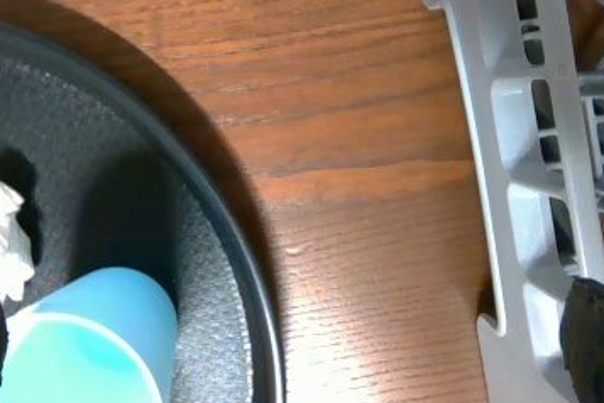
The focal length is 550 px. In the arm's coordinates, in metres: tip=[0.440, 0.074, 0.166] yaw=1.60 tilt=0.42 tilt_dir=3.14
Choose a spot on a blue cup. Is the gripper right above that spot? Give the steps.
Blue cup: at (90, 356)
Where the gripper would land: (278, 194)
Error right in the image ~ -0.090 m
Error up in the image ~ -0.077 m
Image right, in the arm's axes = (cos(yaw), sin(yaw)) = (cos(1.60), sin(1.60)) = (-0.029, 1.000)
Image up, in the arm's axes = (-sin(yaw), cos(yaw)) = (-1.000, -0.029)
Move = error right * image right + error up * image up = -0.090 * (-0.029, 1.000) + (-0.077) * (-1.000, -0.029) = (0.080, -0.088) m
Goal = tip + move = (0.440, 0.074) + (0.080, -0.088) = (0.520, -0.014) m
Distance to move = sqrt(0.080**2 + (-0.088)**2) = 0.119 m
Lined up (within 0.02 m)? 0.119 >= 0.02, so no
